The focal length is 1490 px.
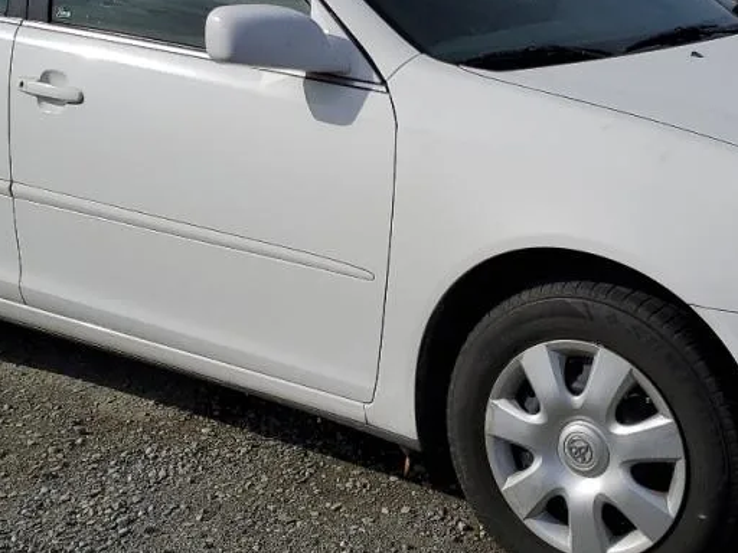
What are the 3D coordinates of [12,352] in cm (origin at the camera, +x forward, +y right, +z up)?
(462, -109, -23)

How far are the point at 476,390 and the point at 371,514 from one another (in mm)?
579

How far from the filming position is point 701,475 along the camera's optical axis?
2.80 meters

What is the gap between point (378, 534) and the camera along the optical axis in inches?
134

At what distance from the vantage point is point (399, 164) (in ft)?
10.1

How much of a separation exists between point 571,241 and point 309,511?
1.04 m

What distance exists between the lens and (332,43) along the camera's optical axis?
3195 millimetres

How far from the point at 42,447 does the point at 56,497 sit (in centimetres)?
32

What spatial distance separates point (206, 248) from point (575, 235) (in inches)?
37.8

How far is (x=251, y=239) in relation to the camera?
334cm

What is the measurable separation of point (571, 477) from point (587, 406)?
16cm

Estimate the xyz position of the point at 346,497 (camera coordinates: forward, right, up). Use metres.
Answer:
(3.57, -0.05, -0.53)

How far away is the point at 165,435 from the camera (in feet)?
12.9

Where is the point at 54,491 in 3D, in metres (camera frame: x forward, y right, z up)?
(3.64, -0.76, -0.52)

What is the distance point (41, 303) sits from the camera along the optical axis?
152 inches

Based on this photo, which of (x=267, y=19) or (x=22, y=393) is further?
(x=22, y=393)

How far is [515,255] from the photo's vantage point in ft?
9.87

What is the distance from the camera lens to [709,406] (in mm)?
2762

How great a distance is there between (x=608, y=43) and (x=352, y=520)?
126 cm
